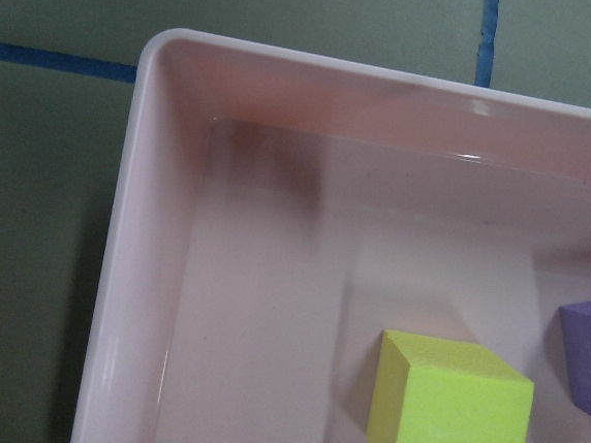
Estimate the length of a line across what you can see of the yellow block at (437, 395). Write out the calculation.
Actual span ≈ 8.2 cm
Edge pixels: (375, 385), (530, 411)
Apparent span = √((530 − 375)² + (411 − 385)²) = 157 px
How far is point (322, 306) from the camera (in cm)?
28.1
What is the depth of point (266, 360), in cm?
27.6
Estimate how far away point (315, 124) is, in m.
0.27
